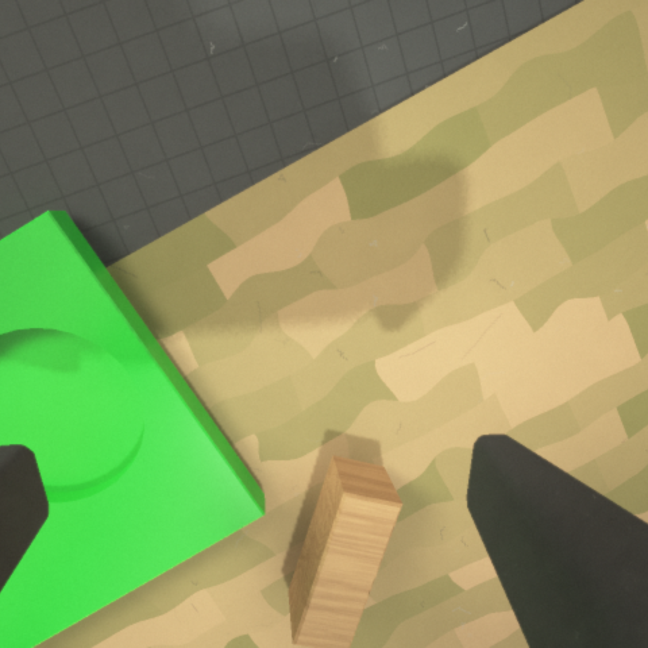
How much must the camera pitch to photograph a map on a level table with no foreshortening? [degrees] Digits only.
16
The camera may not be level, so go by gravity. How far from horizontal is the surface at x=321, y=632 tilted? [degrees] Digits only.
0
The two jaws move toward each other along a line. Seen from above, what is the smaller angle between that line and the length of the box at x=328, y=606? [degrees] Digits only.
73
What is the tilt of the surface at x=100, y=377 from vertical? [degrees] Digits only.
90
